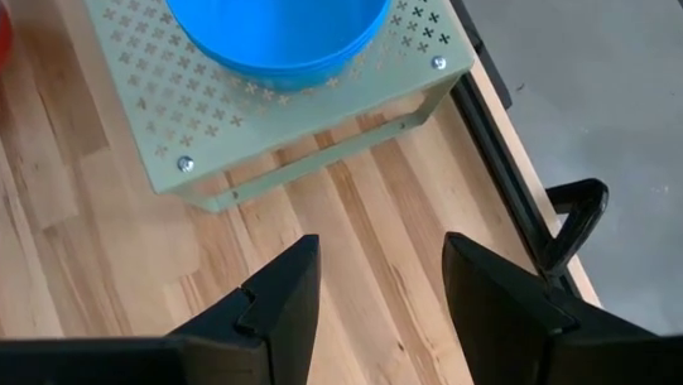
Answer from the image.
Q: Need depth of the surface at (619, 198) from the camera. Reply in plain English.
A: Estimated at 50.0 inches.
Q: Distance, the surface at (636, 213) to the surface at (168, 23)? Reply in plain English.
A: roughly 57.6 inches
Q: The surface at (168, 23) and the surface at (542, 59): which one is nearer to the camera? Reply in plain English.
A: It's the surface at (168, 23).
Q: What depth would a depth sensor at the camera report for the surface at (347, 278)? Reply in plain English.
A: Maybe 14.8 inches.
Q: Depth to the surface at (636, 213), please. Reply in plain English.
A: The depth is 49.9 inches.
Q: Estimate depth: the surface at (119, 80). Reply in plain English.
A: Roughly 9.8 inches.
